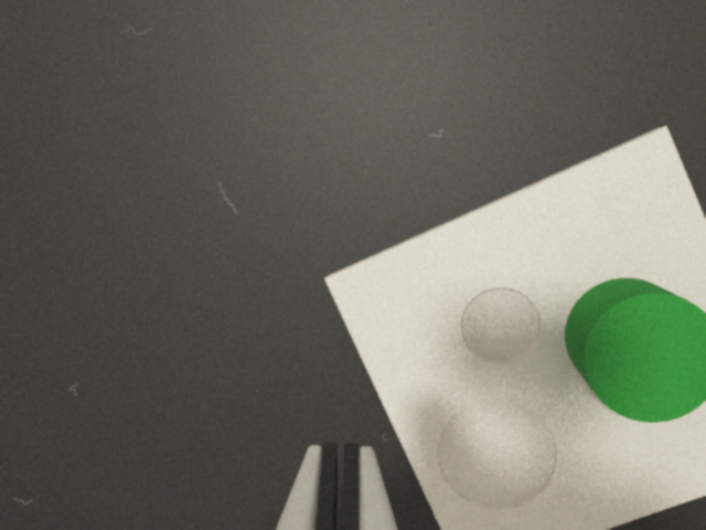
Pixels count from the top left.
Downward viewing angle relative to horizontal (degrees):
79
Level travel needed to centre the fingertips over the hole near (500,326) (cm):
3.9
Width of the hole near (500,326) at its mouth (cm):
2.8
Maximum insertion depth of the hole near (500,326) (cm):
0.6
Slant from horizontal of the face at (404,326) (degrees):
0
